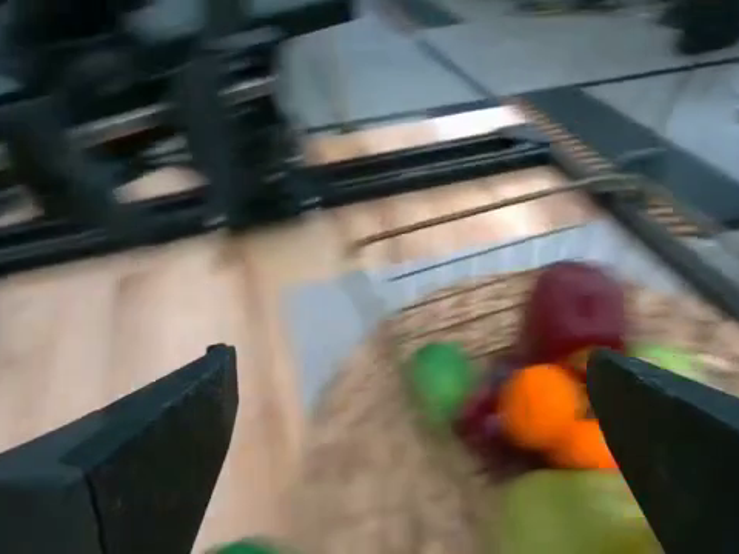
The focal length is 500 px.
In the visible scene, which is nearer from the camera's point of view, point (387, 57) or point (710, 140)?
point (710, 140)

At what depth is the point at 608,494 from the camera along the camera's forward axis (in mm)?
222

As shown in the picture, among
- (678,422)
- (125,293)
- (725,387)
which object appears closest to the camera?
(678,422)

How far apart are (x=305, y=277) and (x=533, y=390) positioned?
0.28 m

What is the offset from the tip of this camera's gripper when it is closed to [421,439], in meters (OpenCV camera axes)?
(0.024, 0.094, 0.236)

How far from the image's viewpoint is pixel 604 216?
54.4 cm

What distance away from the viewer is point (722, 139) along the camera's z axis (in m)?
2.33

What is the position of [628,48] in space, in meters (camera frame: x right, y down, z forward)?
(1.722, -1.516, 3.275)

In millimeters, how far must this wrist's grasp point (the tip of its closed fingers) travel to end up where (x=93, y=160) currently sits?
183

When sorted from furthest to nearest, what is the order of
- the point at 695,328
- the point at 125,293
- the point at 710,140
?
the point at 710,140 > the point at 125,293 > the point at 695,328

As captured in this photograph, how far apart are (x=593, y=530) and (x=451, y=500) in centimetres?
10.0

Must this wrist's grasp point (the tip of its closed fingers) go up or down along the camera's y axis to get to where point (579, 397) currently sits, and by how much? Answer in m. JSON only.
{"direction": "down", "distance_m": 0.044}

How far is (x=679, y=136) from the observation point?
236.1cm

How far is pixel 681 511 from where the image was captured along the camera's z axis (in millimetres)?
79

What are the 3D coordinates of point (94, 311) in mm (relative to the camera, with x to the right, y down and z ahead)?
(-264, 33, 479)

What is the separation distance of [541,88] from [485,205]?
2.62 metres

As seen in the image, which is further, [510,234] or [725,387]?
[510,234]

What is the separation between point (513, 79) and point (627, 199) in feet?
8.93

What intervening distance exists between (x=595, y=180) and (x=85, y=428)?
0.60 m

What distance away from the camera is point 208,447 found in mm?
89

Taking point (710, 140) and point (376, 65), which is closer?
point (710, 140)

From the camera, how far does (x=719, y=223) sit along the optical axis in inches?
72.65

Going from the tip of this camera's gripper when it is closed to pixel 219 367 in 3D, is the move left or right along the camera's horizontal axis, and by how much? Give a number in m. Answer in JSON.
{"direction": "left", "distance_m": 0.039}

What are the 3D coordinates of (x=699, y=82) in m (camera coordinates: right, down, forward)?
(1.902, -1.121, 2.835)

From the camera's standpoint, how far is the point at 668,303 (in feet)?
1.42

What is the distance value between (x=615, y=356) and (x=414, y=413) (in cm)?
27.5

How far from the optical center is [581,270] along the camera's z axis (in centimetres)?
30.6
